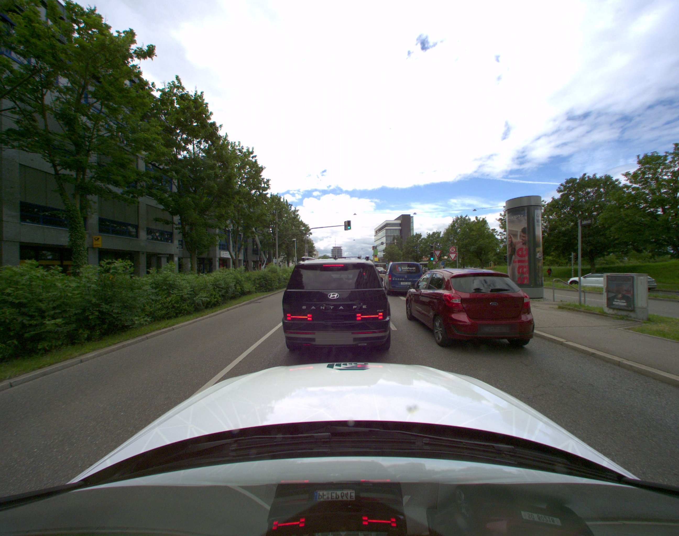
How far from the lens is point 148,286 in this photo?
756cm

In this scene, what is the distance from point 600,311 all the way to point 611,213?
25086 mm

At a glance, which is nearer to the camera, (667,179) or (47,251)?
(47,251)

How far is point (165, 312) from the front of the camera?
25.2 ft

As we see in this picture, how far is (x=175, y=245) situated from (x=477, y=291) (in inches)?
1009

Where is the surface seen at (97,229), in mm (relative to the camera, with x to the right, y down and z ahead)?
(-15325, -2280, 15759)

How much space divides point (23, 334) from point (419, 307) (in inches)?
303

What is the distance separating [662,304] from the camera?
46.2 feet

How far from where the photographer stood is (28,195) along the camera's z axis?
1255cm

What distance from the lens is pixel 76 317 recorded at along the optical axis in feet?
17.0

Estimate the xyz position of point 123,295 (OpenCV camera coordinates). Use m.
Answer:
(-5.53, 0.71, 6.36)

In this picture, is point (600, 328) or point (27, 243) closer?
point (600, 328)

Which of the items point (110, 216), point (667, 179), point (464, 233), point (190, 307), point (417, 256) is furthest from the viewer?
point (417, 256)

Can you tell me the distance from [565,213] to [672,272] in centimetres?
1106

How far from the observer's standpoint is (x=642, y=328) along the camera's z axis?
5.63 meters

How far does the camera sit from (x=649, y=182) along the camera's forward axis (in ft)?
73.7

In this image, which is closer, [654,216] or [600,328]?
[600,328]

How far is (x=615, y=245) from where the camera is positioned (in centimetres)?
2844

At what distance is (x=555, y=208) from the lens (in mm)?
30763

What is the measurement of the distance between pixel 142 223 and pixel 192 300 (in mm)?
14864

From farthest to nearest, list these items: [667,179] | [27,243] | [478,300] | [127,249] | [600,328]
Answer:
1. [667,179]
2. [127,249]
3. [27,243]
4. [600,328]
5. [478,300]

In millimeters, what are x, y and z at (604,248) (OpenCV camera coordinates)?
(31900, -2170, 31076)

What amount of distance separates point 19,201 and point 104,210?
4.39 m
